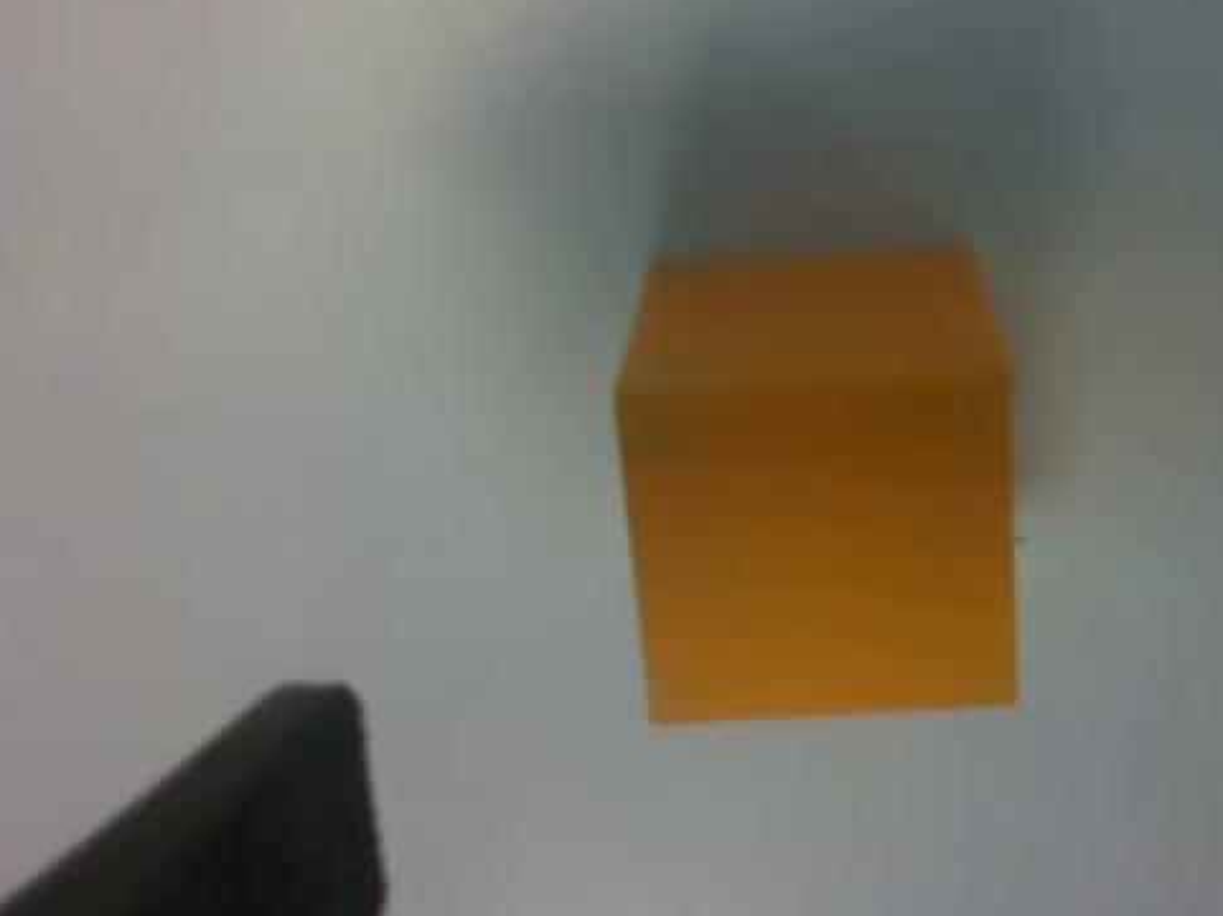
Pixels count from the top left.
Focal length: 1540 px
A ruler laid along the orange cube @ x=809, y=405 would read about 2.2 in.
